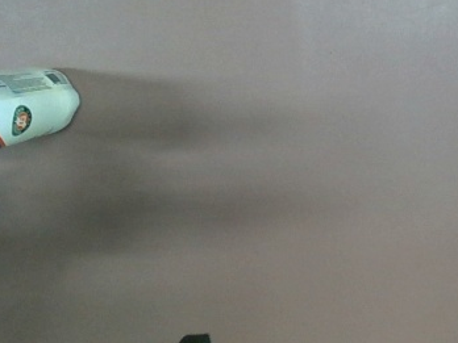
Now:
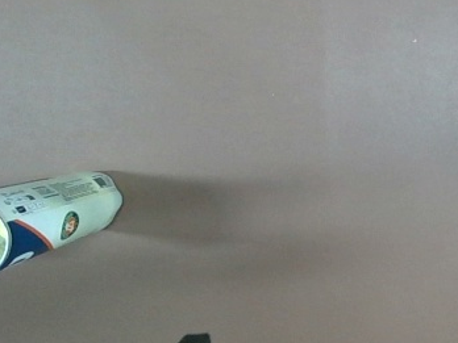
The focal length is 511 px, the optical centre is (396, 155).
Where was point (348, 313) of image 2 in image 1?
[323, 218]
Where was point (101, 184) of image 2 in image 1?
[55, 81]
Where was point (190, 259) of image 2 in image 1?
[157, 163]
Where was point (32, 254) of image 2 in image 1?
out of view
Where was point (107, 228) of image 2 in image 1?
[63, 130]
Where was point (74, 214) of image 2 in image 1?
[25, 109]
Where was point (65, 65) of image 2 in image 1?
out of view
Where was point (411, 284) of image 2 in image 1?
[387, 189]
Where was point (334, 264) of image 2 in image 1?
[309, 169]
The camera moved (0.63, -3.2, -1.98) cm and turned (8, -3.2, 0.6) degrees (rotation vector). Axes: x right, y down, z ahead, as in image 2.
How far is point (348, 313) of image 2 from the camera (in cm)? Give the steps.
Same point in image 1: (323, 218)
Lens distortion: small
Without the rotation = (323, 218) rotated by (-8, 3.2, -0.6) degrees = (351, 292)
Shift in y = 292 − 313 = -21 px
Pixels from centre = 292 − 155 = 137 px
Depth = (focal length × move down − pixels from centre × move ahead) / shift = (511 × (-3.2) − 137 × (-1.98)) / (-21) = (-1635.2 − (-271.26)) / (-21) = -1363.94 / (-21) = 64.9 cm
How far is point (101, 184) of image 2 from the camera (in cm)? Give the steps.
Same point in image 1: (55, 81)
Lens distortion: too large to triangulate
Depth ≈ 57.3 cm
